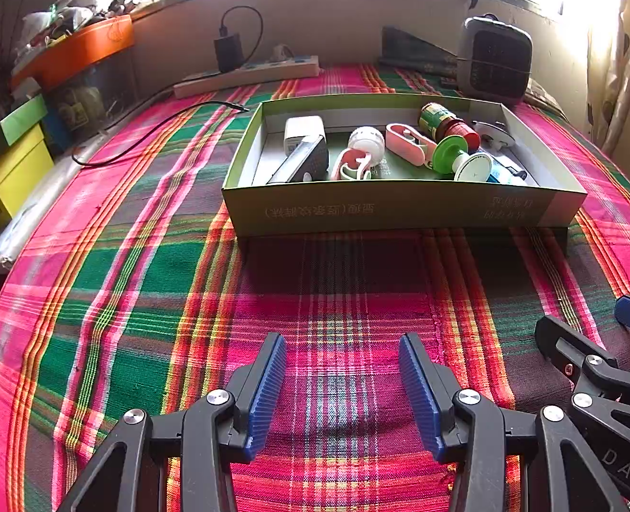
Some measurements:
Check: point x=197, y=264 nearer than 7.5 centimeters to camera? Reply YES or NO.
NO
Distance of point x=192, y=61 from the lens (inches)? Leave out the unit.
18.7
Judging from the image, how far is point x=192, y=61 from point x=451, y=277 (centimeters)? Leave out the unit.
62.4
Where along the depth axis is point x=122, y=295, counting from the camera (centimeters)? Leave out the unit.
15.3
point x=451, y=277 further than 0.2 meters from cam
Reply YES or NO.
NO
